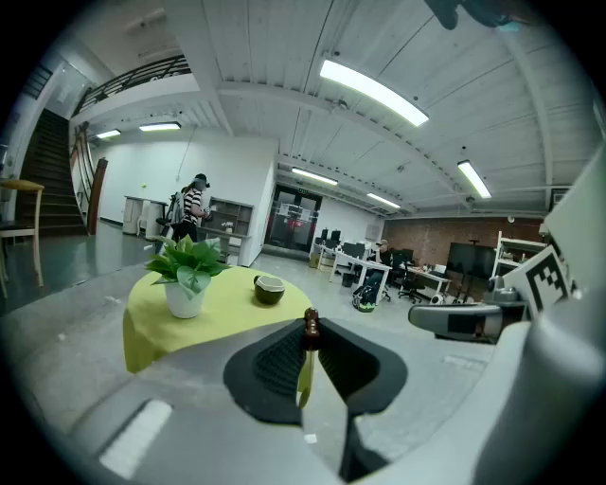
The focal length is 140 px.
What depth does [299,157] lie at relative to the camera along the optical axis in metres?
3.121

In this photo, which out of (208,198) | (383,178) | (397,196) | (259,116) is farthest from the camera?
(397,196)

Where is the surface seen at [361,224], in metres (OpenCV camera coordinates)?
(1.893, -0.705, 4.655)

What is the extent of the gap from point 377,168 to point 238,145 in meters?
2.936

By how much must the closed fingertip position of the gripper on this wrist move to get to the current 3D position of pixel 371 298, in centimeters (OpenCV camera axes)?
(98.3, 76.2, 185.1)

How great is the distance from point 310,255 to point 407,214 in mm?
3603

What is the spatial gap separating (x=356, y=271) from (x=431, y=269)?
6.969 ft

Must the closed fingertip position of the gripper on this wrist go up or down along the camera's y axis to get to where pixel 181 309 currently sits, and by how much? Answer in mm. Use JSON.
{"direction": "down", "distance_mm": 74}

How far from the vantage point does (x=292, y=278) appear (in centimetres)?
285.7

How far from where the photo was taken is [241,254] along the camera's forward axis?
2.550m

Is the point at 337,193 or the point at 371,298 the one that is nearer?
the point at 371,298

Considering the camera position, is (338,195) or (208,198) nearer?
(208,198)

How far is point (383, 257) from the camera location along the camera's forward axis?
2.560m

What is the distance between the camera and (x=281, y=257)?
14.628 feet

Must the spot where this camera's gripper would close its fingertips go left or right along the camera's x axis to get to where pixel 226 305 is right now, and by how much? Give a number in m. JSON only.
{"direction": "left", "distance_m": 0.230}

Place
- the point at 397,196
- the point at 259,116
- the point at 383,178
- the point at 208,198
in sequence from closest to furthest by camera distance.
the point at 259,116, the point at 208,198, the point at 383,178, the point at 397,196

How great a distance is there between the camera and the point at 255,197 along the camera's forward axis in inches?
99.83

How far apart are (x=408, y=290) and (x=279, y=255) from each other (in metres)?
3.767

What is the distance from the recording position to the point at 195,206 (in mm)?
1563

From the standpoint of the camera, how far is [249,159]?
2.434 metres

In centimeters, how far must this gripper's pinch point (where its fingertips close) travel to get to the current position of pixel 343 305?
223.4

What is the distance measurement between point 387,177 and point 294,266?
3.225 meters

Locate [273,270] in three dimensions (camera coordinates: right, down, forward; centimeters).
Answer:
(-70.2, 55.9, 302.3)

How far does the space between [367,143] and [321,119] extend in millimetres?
888

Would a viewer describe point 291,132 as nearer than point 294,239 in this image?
Yes

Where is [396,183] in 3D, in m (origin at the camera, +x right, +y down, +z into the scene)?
(2.273, -1.545, 3.076)

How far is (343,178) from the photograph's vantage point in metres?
3.433
